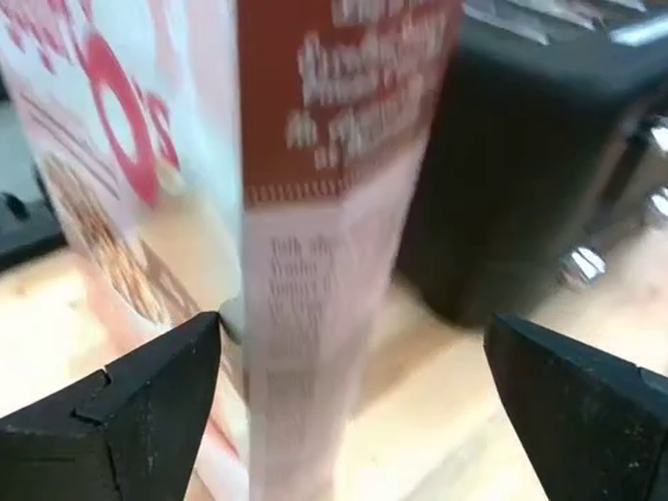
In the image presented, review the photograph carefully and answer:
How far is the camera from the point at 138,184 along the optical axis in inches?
4.69

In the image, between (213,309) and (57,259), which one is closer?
(213,309)

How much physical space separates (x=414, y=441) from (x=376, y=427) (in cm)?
2.1

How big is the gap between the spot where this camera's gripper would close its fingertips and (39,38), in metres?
0.131

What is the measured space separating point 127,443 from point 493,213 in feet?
0.696

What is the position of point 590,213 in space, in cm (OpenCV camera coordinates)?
(13.7, -2.0, 24.6)

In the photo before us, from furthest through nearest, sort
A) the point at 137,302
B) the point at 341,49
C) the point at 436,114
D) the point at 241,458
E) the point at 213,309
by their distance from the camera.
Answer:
1. the point at 436,114
2. the point at 137,302
3. the point at 241,458
4. the point at 213,309
5. the point at 341,49

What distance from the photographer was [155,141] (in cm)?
9.7

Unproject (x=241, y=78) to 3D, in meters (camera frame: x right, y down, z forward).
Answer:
(-0.013, -0.024, 0.063)

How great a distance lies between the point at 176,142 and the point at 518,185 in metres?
0.177

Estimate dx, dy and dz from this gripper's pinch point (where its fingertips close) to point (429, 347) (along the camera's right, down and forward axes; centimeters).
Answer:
(5.6, 4.2, 18.3)

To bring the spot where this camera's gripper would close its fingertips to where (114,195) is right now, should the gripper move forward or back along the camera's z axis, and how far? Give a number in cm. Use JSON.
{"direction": "forward", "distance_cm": 3.3}

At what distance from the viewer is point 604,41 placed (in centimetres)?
22.9

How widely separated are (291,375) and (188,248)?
0.041 m

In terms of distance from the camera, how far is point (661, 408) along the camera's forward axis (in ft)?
0.204

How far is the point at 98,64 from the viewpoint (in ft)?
0.355

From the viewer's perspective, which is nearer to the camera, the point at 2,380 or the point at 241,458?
the point at 241,458

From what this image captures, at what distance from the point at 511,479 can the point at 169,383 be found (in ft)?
0.733

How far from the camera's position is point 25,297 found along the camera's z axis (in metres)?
0.308

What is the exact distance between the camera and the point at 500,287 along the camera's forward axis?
0.872 ft

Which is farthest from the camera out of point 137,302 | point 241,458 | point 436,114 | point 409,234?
point 409,234

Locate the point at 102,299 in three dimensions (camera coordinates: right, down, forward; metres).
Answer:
(-0.133, 0.028, 0.251)

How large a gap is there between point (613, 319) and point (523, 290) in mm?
100

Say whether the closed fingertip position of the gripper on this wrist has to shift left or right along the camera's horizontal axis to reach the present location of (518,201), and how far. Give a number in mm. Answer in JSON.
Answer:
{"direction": "right", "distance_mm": 84}

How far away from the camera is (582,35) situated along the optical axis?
0.765 ft

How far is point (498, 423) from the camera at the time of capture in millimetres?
258

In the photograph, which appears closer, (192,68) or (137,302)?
(192,68)
